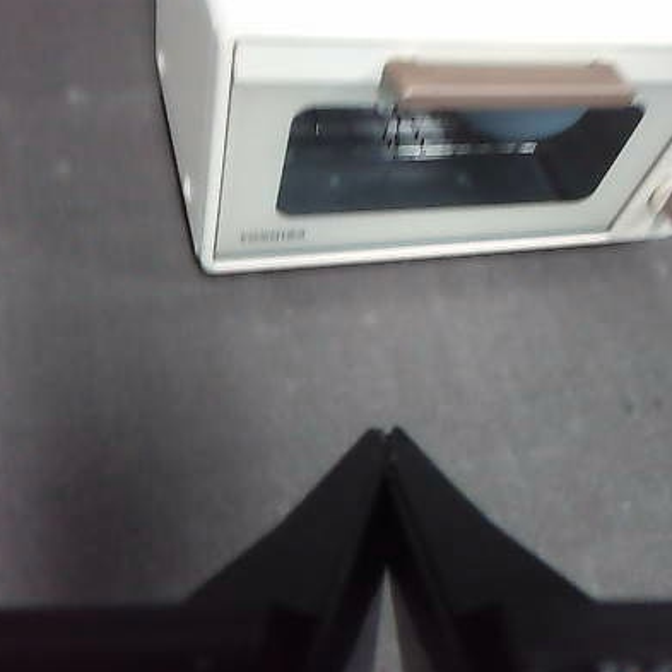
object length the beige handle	5.2 inches
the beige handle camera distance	14.4 inches
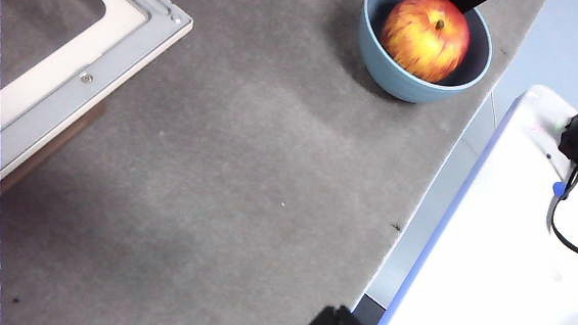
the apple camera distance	14.9 inches
